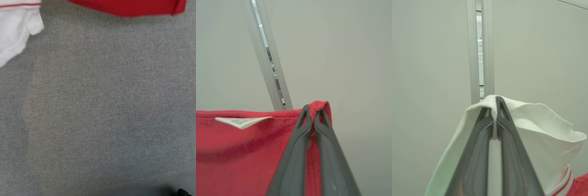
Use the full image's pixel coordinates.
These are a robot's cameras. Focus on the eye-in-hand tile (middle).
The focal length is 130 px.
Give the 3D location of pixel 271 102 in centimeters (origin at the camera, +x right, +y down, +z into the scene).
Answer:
(-8.9, 1.7, 55.7)

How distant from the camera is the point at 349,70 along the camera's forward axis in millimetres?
424

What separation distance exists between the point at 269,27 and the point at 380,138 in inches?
21.93

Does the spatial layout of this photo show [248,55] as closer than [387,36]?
No

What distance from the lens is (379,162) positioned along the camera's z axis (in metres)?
0.469

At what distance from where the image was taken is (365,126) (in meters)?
0.452

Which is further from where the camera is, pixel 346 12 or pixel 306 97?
pixel 306 97

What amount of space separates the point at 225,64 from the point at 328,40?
0.423 metres

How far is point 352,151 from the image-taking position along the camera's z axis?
49.3cm

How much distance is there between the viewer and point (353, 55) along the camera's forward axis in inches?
16.08

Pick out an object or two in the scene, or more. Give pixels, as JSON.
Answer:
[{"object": "small white label", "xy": [243, 121]}, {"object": "garment", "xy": [202, 147]}]

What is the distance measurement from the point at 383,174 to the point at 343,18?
1.895 ft

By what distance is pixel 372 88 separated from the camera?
413 mm

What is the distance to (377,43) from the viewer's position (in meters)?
0.377

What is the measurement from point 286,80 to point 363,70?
0.885 ft

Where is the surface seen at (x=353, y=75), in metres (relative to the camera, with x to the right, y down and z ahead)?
(0.194, -0.075, 0.423)

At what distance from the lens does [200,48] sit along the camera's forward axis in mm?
597

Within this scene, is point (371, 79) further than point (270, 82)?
No
